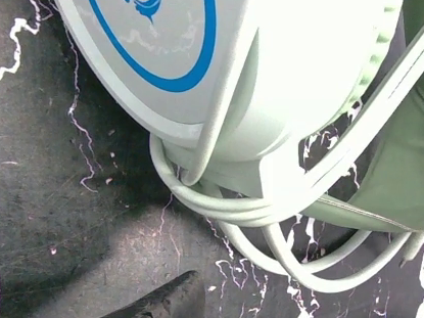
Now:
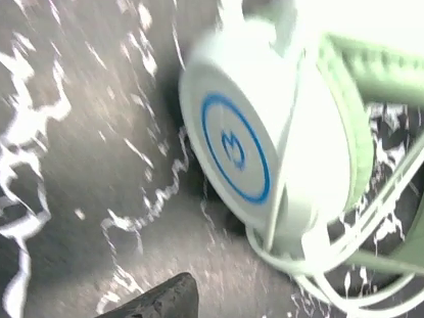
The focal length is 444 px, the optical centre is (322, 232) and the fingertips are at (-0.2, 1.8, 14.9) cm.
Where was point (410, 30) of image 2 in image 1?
out of view
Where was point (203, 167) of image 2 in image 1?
[69, 22]
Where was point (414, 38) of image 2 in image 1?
out of view
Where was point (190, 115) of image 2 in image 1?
out of view
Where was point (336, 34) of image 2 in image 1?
out of view
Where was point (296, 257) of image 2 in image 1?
[238, 194]
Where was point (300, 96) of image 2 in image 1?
out of view
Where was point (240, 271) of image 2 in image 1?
[138, 223]
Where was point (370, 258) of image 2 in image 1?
[329, 205]
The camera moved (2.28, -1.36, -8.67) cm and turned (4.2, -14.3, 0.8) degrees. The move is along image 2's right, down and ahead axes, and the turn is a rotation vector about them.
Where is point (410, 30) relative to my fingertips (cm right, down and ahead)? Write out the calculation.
Same point in image 1: out of view, so can't triangulate
Depth by eye ≈ 18.5 cm
Right of the camera = (x − centre x) × depth ÷ focal length = (410 − 322) × 18.5 ÷ 444 = 3.7 cm
Down from the camera = (y − centre y) × depth ÷ focal length = (30 − 232) × 18.5 ÷ 444 = -8.4 cm
Offset = (right, down, depth) − fingertips = (3.7, -8.4, 18.5) − (-0.2, 1.8, 14.9) = (3.9, -10.2, 3.6) cm
Would closing now pinch that exact spot? no
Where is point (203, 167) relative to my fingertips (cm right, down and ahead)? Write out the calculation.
Same point in image 1: (69, 22)
Lens distortion: small
Without the rotation = (69, 22) rotated by (-4.2, 14.3, -0.8) degrees = (203, 81)
Parallax in y = 81 − 167 = -86 px
Pixels from centre = 81 − 232 = -151 px
Depth = (focal length × move down − pixels from centre × move ahead) ÷ parallax = (444 × (-1.36) − (-151) × (-8.67)) ÷ (-86) = (-603.84 − 1309.17) ÷ (-86) = -1913.01 ÷ (-86) = 22.2 cm
Right of the camera = (x − centre x) × depth ÷ focal length = (203 − 322) × 22.2 ÷ 444 = -5.9 cm
Down from the camera = (y − centre y) × depth ÷ focal length = (167 − 232) × 22.2 ÷ 444 = -3.2 cm
Offset = (right, down, depth) − fingertips = (-5.9, -3.2, 22.2) − (-0.2, 1.8, 14.9) = (-5.7, -5.0, 7.3) cm
Would closing now pinch that exact spot? no
